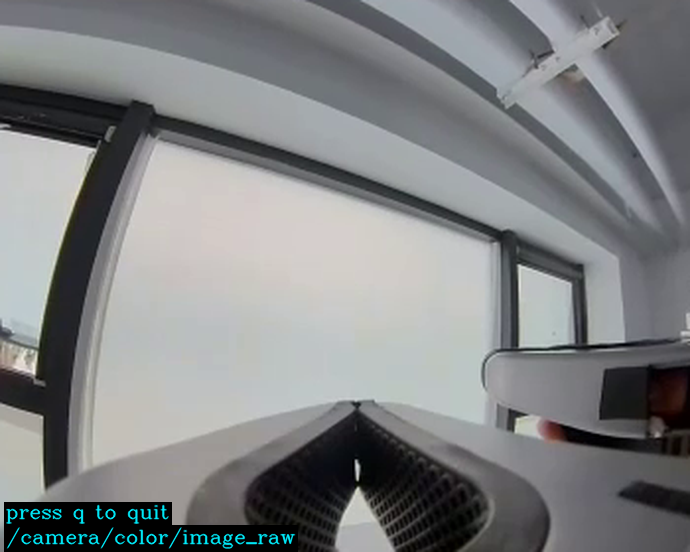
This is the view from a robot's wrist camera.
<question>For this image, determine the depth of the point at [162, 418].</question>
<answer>74.2 centimetres.</answer>
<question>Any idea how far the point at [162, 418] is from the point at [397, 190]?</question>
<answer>110.5 centimetres.</answer>
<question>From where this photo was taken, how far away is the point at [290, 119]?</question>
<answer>77.4 centimetres.</answer>
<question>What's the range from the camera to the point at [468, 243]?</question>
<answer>136.2 centimetres.</answer>
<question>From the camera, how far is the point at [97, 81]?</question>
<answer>60.8 centimetres.</answer>
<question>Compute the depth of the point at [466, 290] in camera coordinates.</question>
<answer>131.1 centimetres.</answer>
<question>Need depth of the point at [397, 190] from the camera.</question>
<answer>111.7 centimetres.</answer>
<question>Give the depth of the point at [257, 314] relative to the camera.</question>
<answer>90.4 centimetres.</answer>
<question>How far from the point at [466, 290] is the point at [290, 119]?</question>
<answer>103.2 centimetres.</answer>
